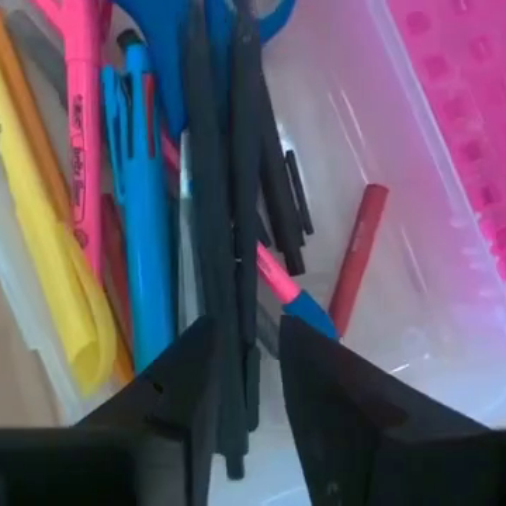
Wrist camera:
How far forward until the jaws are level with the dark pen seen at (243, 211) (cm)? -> Approx. 4 cm.
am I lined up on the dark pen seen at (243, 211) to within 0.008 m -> no
